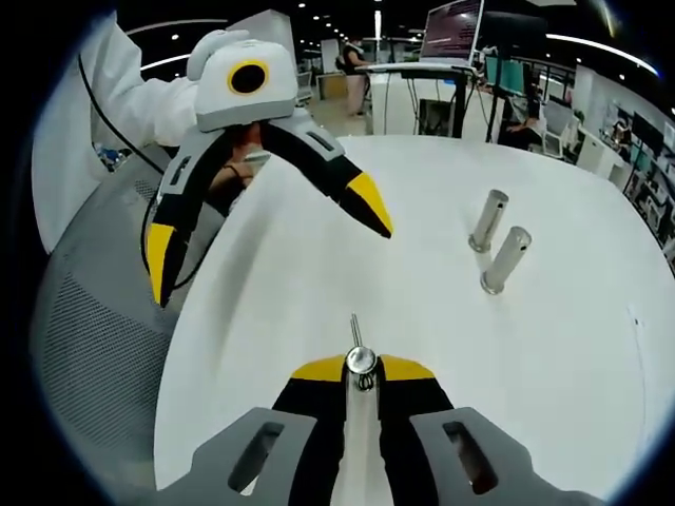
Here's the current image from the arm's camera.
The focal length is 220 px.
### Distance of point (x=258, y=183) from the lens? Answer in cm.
34.0

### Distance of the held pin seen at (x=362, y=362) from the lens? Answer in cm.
9.6

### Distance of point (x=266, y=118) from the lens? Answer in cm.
14.0

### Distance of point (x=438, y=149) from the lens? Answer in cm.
37.9

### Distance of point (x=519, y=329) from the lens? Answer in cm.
14.6

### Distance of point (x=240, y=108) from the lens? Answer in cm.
11.5

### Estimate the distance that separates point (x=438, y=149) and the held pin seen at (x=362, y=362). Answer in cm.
42.0

